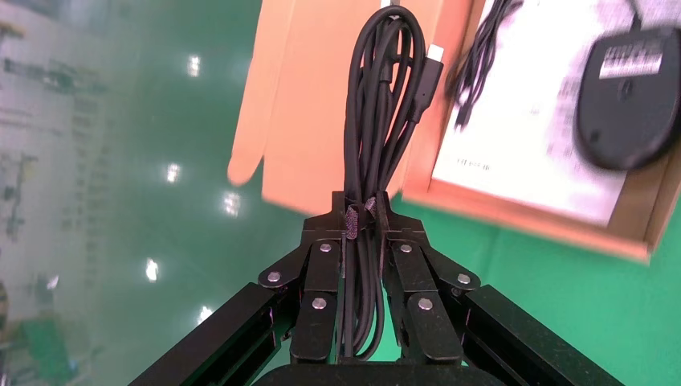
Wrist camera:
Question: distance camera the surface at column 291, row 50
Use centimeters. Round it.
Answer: 37 cm

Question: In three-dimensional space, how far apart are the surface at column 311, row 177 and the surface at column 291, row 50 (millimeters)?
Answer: 140 mm

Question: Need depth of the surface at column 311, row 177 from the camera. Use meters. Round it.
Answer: 0.35 m

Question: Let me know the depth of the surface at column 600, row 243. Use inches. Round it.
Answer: 10 in

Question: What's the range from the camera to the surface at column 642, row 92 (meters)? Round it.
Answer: 0.22 m

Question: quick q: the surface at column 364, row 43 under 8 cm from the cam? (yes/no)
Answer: no

